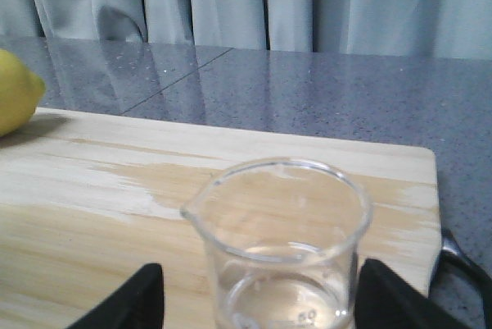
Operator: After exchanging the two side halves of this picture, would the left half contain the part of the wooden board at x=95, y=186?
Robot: no
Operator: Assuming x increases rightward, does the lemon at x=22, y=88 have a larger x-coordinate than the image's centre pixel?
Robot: no
